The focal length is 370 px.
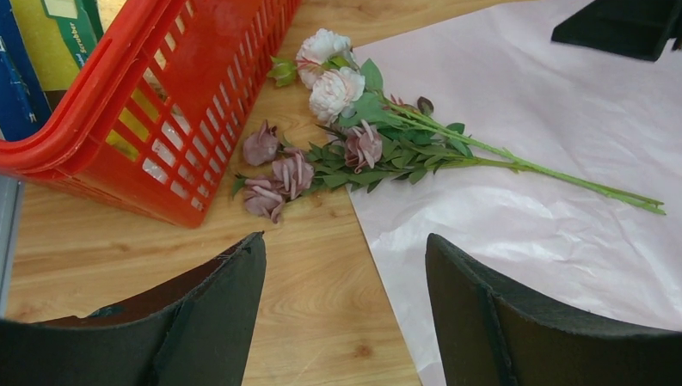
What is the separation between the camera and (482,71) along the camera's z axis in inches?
18.42

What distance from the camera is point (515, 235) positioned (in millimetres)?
388

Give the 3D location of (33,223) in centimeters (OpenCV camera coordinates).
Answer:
(-33.0, 3.3, 40.0)

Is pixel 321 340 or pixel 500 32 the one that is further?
pixel 500 32

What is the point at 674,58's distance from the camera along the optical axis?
1.545 ft

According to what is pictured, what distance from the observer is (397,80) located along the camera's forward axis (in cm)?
46.5

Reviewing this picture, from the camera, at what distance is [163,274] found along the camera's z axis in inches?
14.95

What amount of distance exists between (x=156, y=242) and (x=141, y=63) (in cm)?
24.1

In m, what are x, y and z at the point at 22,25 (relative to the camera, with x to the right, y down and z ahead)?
(-0.216, -0.114, 0.255)

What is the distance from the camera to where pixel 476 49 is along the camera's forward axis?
1.579 feet

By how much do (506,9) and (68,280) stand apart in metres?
0.622

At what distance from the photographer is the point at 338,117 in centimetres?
40.3

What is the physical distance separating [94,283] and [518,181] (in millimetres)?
461

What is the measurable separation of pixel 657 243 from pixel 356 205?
1.057 ft

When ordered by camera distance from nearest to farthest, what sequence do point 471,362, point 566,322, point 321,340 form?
point 566,322
point 471,362
point 321,340

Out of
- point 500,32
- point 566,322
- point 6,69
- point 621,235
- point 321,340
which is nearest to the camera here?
point 566,322

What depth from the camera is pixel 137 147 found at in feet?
0.777

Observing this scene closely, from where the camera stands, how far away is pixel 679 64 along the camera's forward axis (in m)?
0.467

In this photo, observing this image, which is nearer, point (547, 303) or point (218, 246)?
point (547, 303)

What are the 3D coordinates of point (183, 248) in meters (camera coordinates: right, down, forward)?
(-0.164, 0.058, 0.389)

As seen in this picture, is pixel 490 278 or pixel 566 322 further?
pixel 490 278

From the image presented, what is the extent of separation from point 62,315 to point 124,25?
0.318m

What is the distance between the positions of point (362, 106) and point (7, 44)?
0.908ft
